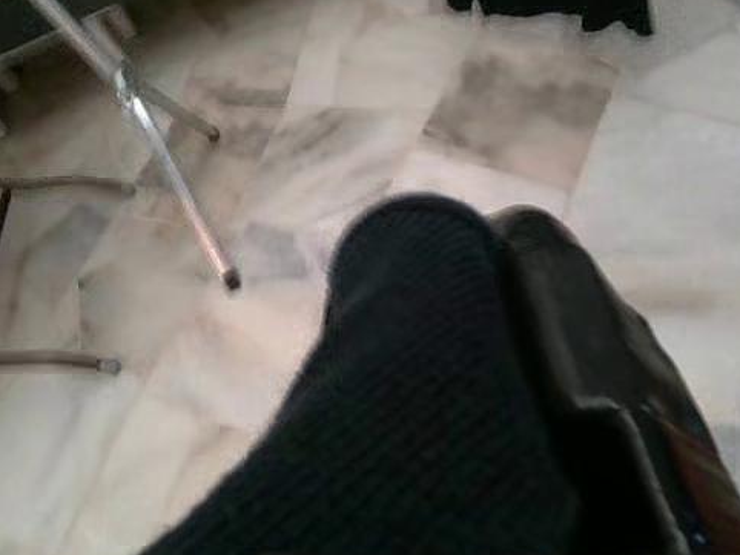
depth of the spot at pixel 226,520: 0.074 m.
camera-to-spot at pixel 630,117 distance: 0.989 m.
the spot at pixel 49,417 depth value: 1.051 m.
the spot at pixel 49,417 → the spot at pixel 558,91 length: 1.034 m.
which farther the spot at pixel 430,460 vs the spot at pixel 717,80: The spot at pixel 717,80.
closest to lens, the spot at pixel 647,218 or the spot at pixel 558,91: The spot at pixel 647,218.
direct distance the spot at pixel 226,520–the spot at pixel 647,218: 0.910 m.
dist the spot at pixel 430,460 to the spot at pixel 717,80: 1.105 m.
